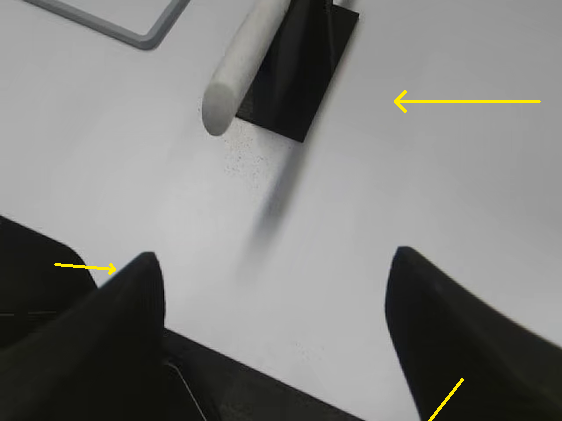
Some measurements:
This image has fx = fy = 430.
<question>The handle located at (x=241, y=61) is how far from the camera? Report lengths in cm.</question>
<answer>23.0 cm</answer>
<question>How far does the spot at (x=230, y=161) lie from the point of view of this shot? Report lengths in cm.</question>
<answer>37.2 cm</answer>
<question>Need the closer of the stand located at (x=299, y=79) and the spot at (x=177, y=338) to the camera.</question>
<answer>The spot at (x=177, y=338)</answer>
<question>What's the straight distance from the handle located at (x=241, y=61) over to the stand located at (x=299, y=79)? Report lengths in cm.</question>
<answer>16.9 cm</answer>
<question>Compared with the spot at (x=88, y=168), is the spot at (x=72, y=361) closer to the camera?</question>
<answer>Yes</answer>
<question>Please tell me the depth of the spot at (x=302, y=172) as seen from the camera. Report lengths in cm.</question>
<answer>37.3 cm</answer>
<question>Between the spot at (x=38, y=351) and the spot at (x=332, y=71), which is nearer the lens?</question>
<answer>The spot at (x=38, y=351)</answer>
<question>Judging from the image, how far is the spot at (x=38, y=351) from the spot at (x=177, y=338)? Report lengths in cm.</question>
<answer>26.8 cm</answer>
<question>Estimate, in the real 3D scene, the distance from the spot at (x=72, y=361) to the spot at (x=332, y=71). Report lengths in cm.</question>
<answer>37.1 cm</answer>
